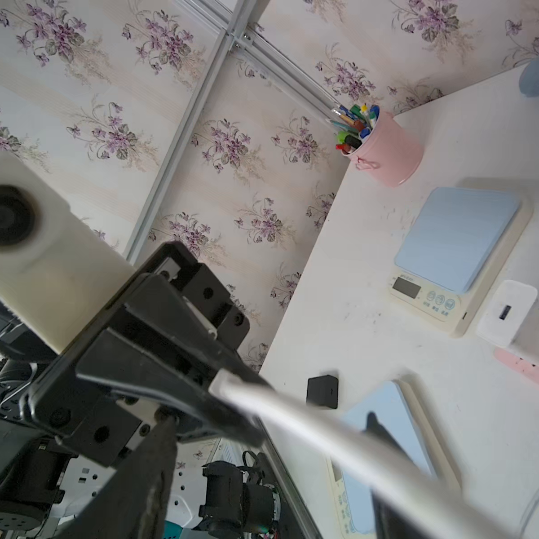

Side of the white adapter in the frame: right.
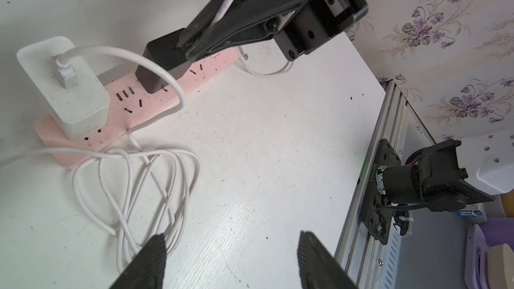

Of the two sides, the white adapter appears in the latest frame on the left.
